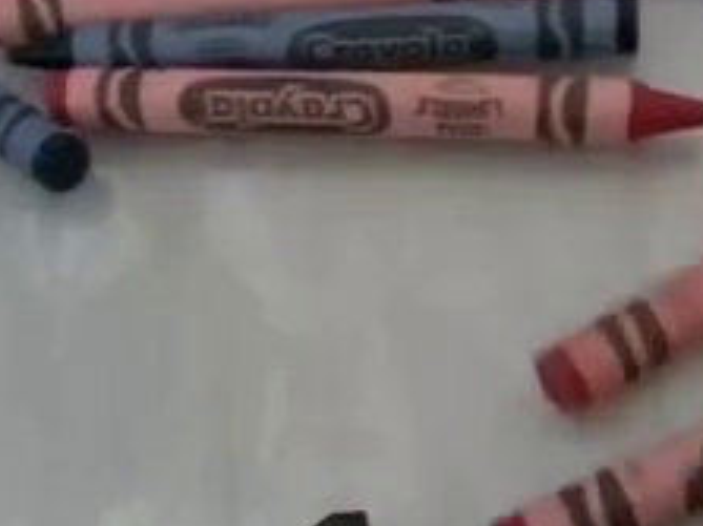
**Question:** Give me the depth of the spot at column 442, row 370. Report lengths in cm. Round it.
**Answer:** The camera is 12 cm from the spot at column 442, row 370.

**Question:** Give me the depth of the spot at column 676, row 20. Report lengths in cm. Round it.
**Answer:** The camera is 14 cm from the spot at column 676, row 20.

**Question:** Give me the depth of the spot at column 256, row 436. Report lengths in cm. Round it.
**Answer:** The camera is 12 cm from the spot at column 256, row 436.

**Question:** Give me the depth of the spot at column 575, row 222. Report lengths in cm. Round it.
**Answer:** The camera is 13 cm from the spot at column 575, row 222.

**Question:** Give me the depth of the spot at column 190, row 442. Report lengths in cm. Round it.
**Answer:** The camera is 12 cm from the spot at column 190, row 442.

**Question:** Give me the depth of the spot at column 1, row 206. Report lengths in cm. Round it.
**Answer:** The camera is 14 cm from the spot at column 1, row 206.

